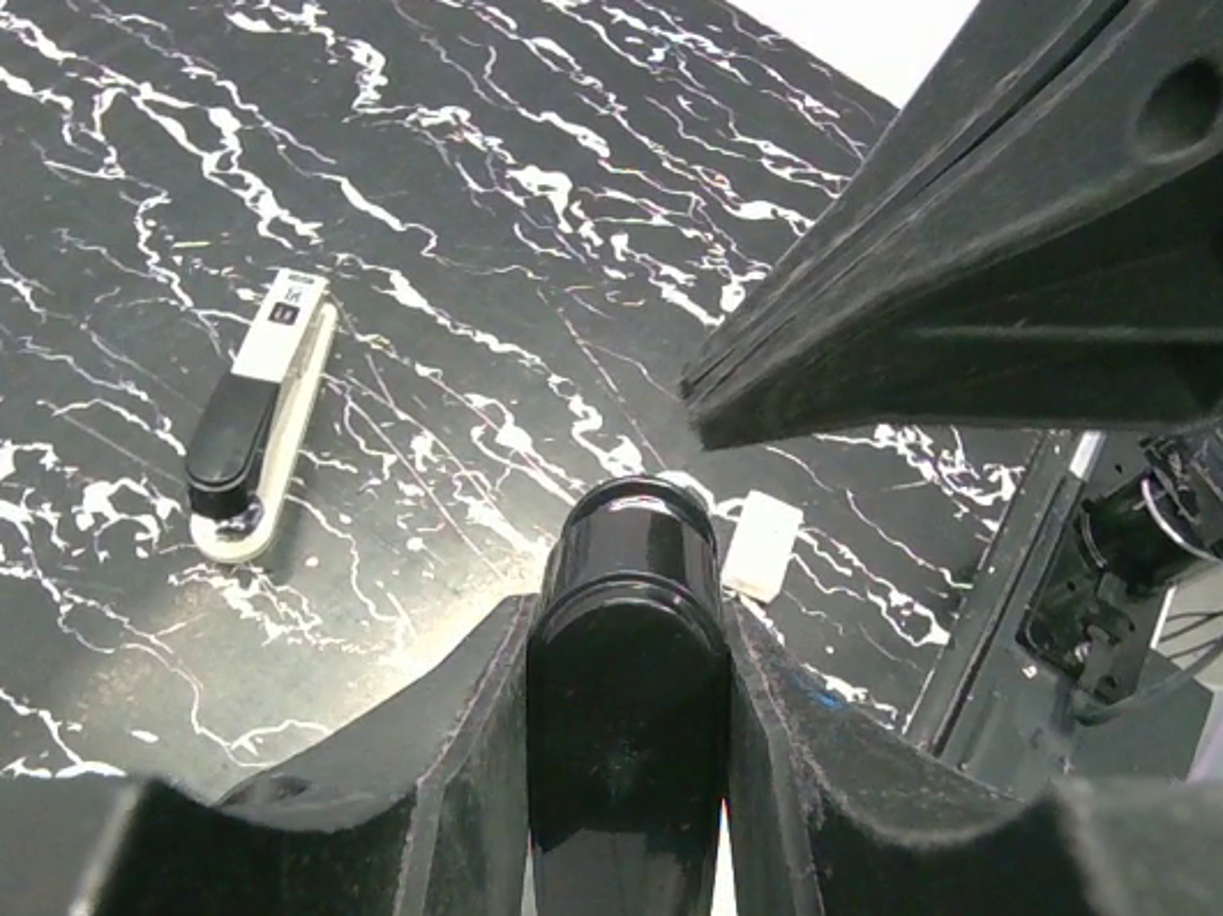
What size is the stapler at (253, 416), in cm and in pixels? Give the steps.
Actual size ≈ 14.9 cm
Opposite edges: (212, 557), (296, 273)
Size in the image = sqrt((296 - 212)^2 + (557 - 273)^2) = 296 px
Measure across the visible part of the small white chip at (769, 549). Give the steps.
Actual size ≈ 3.0 cm
Opposite edges: (735, 538), (789, 556)
Size in the image = sqrt((789 - 735)^2 + (556 - 538)^2) = 57 px
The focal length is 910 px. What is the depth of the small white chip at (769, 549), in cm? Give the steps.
Distance from the camera = focal length * actual size / size in the image = 910 * 3.0 / 57 = 47.9 cm
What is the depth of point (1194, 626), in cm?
52.9
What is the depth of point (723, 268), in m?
0.57
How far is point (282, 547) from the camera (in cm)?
43.2
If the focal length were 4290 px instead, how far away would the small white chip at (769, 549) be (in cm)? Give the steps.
Distance from the camera = focal length * actual size / size in the image = 4290 * 3.0 / 57 = 225.8 cm
